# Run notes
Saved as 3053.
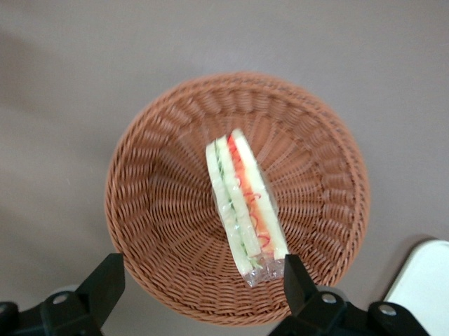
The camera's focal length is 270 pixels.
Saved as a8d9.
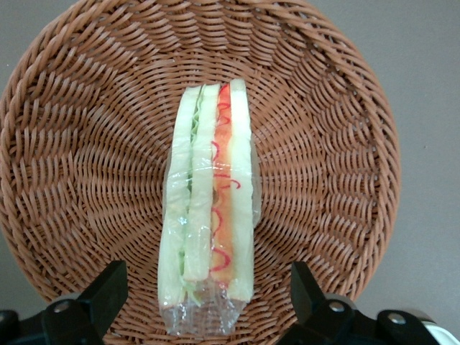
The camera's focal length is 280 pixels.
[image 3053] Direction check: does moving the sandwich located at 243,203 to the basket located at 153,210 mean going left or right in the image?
left

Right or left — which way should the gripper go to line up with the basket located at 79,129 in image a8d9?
left

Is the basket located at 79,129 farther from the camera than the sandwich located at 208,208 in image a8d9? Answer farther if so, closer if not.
farther

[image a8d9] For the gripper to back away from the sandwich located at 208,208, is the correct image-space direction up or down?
down

